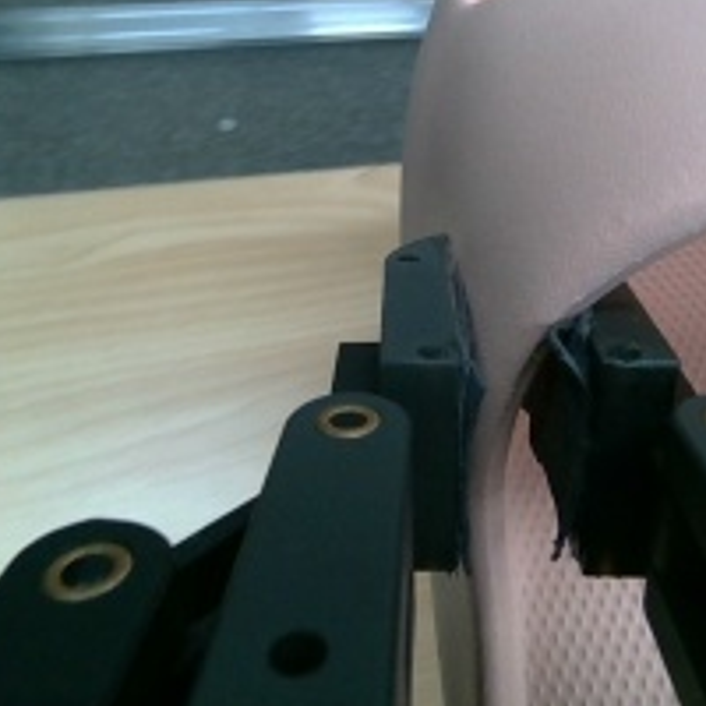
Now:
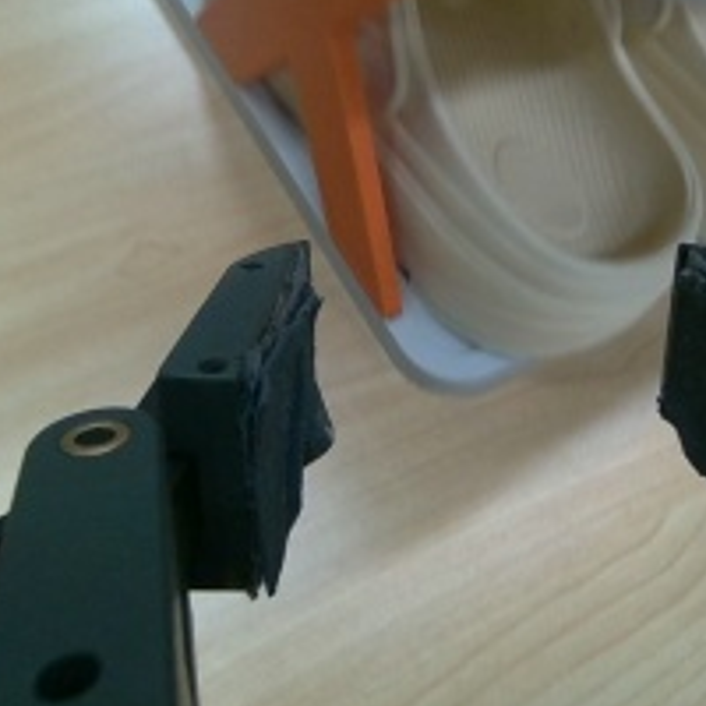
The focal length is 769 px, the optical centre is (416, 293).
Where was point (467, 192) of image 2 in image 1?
hidden
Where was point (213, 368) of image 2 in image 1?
on the gripper
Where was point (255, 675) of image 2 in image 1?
out of view
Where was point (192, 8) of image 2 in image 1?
hidden
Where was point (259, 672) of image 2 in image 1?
out of view
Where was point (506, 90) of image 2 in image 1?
out of view
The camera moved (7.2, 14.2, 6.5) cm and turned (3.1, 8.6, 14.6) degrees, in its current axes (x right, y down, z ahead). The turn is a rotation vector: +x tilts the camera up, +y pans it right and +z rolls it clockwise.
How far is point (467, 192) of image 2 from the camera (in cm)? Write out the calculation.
Match in image 1: hidden, so can't triangulate
Estimated depth ≈ 21.5 cm
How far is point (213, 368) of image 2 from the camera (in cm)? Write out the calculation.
Match in image 1: it moves with the camera, so can't triangulate
Estimated depth ≈ 7.7 cm
